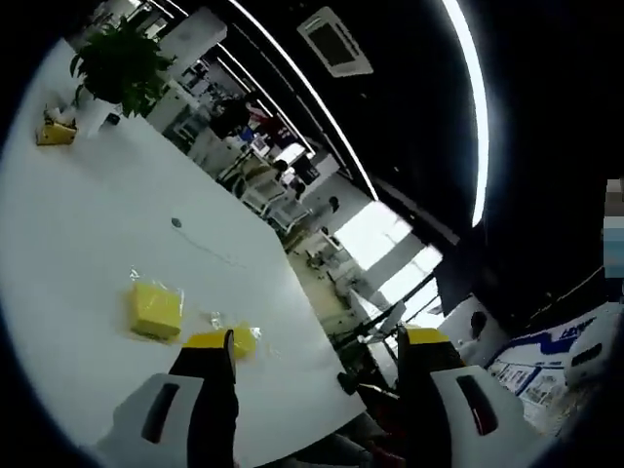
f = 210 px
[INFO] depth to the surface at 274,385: 37.8 centimeters
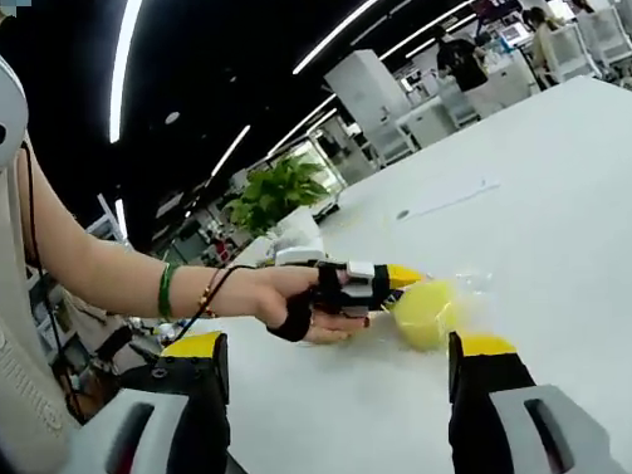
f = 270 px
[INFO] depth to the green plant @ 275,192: 90.0 centimeters
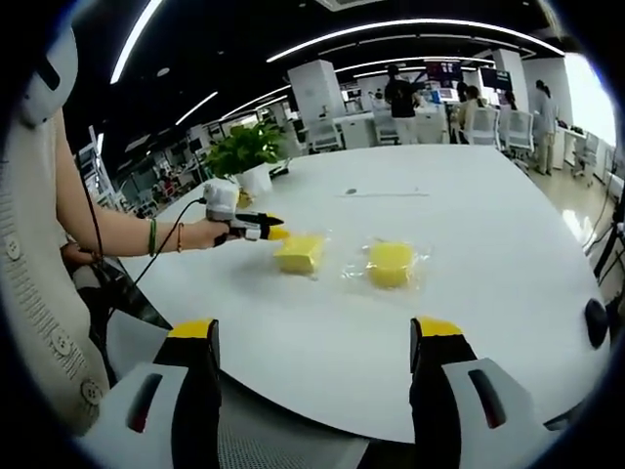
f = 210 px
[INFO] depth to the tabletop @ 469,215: 39.6 centimeters
